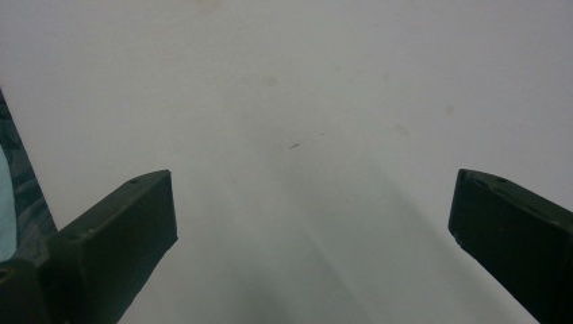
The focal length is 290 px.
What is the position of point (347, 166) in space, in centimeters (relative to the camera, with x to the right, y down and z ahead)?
(3.5, 0.3, 16.7)

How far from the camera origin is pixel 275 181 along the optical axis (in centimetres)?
15.8

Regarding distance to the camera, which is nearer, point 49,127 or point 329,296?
point 329,296

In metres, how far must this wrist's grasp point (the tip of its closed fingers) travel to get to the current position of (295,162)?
0.05

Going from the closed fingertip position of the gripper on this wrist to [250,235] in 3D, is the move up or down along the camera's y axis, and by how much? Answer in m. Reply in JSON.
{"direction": "down", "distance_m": 0.030}

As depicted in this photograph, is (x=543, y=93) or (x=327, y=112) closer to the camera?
(x=327, y=112)

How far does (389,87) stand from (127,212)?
18.2cm

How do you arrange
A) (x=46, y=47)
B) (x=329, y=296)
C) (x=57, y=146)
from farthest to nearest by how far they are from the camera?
(x=46, y=47) → (x=57, y=146) → (x=329, y=296)

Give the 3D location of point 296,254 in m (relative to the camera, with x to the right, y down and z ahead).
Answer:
(0.005, 0.045, 0.141)

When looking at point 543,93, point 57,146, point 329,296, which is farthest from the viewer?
point 543,93

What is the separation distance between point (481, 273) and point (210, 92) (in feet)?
0.59

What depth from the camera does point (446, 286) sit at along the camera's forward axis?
0.464 ft

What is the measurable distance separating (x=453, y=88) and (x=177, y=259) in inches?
8.13

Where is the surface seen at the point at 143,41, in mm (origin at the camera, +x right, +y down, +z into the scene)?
(-96, -82, 198)

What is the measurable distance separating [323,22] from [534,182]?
179 mm

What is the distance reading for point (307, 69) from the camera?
0.658ft

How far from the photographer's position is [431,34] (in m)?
0.23

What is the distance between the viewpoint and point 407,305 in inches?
5.33

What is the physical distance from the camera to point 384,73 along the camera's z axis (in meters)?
0.21

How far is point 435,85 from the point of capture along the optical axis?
206mm

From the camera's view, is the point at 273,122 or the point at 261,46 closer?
the point at 273,122

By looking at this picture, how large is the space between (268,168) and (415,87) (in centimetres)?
12.1

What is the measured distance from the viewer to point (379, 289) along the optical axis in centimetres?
13.7

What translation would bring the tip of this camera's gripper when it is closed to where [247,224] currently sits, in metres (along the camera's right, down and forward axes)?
(-0.028, 0.025, 0.033)

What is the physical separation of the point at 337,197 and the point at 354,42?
12.8cm

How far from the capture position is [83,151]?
154mm

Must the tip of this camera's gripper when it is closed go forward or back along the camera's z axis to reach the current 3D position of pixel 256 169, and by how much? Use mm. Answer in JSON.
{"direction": "forward", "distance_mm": 48}
